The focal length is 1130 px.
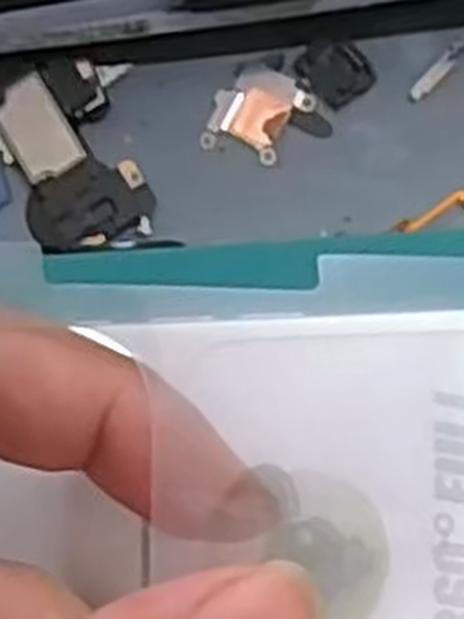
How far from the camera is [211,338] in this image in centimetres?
15.2

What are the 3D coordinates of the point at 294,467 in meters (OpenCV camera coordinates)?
(0.009, 0.022, 0.155)

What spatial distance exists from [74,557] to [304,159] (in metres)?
0.082

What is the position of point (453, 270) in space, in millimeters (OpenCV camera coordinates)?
(32, -5, 166)

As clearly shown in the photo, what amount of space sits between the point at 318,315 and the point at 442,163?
0.193 feet

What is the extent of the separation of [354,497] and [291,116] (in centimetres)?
7.8

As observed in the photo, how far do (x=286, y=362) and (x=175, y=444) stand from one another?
19 mm

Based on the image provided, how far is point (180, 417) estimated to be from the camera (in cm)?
15.0

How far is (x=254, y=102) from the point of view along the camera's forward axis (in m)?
0.208

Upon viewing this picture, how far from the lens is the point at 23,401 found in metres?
0.144

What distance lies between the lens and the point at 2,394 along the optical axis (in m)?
0.143

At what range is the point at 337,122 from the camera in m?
0.207

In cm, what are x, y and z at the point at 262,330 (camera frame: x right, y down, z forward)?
(0.4, 0.3, 15.5)

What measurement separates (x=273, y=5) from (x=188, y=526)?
0.094 metres

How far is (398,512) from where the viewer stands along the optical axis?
0.160 m

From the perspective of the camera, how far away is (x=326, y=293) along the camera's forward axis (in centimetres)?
15.9

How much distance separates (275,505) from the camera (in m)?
0.154

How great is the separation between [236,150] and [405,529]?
81mm
